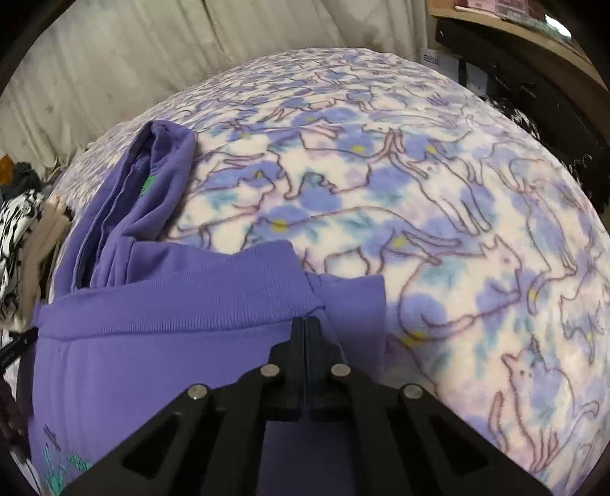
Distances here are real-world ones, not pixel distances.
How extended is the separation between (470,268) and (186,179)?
27.8 cm

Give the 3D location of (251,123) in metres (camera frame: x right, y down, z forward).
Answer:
(-0.078, -0.196, 0.283)

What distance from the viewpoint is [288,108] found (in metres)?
0.29

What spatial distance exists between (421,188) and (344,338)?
14.8 cm

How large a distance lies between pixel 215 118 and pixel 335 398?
1.382 feet

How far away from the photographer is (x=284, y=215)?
18.9 cm

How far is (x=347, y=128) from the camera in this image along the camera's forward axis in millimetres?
241

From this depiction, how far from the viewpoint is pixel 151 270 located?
158 millimetres

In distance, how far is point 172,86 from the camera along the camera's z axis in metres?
0.69

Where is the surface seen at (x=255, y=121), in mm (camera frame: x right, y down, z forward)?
(-72, -201, 285)

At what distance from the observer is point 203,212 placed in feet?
0.67

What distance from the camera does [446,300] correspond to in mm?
129

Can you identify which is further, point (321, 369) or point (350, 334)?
point (350, 334)

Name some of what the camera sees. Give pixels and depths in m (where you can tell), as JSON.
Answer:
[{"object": "curtain", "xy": [114, 68]}, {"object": "blanket", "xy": [439, 229], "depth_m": 0.157}, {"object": "hoodie", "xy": [153, 343], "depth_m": 0.115}]

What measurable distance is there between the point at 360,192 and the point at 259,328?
13.8cm

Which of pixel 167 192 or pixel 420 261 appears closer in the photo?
pixel 420 261

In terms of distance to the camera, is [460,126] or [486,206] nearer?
[486,206]

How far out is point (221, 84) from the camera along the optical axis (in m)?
0.48
